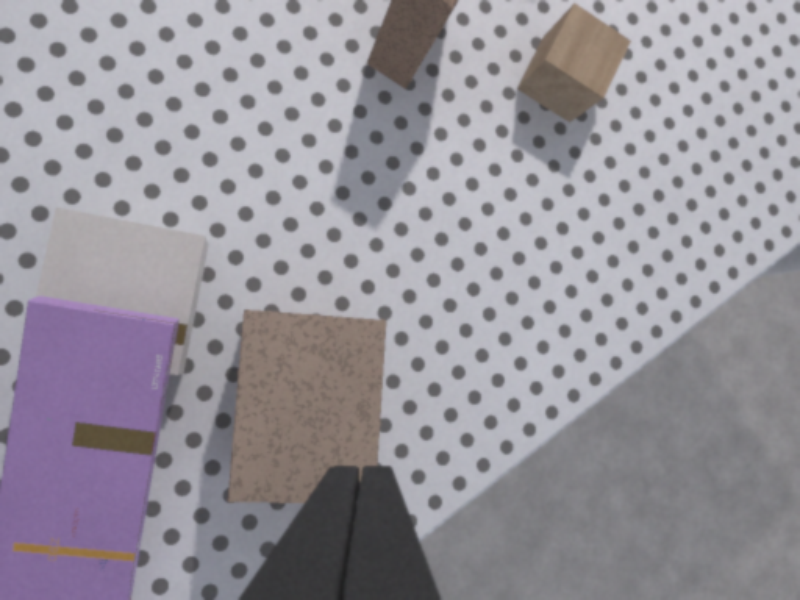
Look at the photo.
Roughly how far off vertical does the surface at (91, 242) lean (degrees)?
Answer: 90
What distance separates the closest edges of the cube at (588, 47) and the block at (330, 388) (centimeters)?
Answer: 13.3
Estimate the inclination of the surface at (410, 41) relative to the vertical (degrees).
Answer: 0
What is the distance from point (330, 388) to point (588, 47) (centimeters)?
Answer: 18.3
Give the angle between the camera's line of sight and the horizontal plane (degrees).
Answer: 76
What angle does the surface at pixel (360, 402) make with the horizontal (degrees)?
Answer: 0
